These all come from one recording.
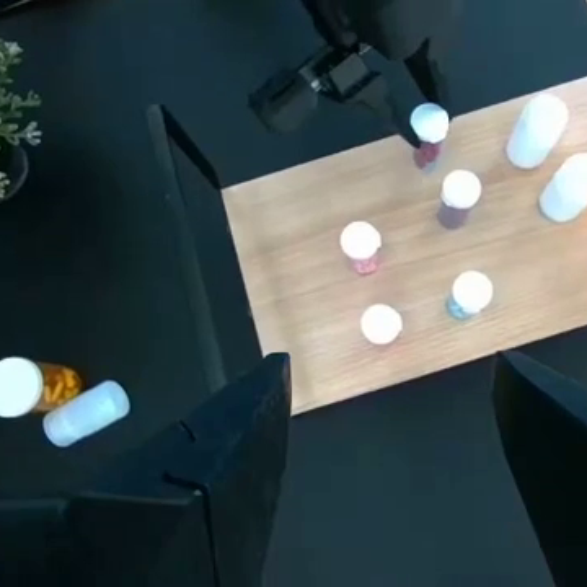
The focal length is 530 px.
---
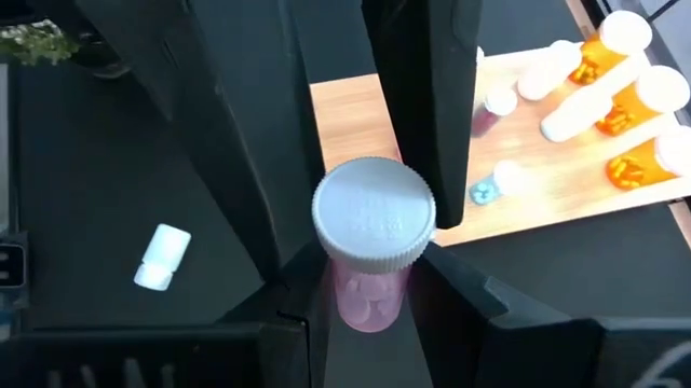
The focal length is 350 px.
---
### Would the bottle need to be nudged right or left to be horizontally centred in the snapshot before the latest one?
left

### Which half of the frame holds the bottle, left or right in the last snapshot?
right

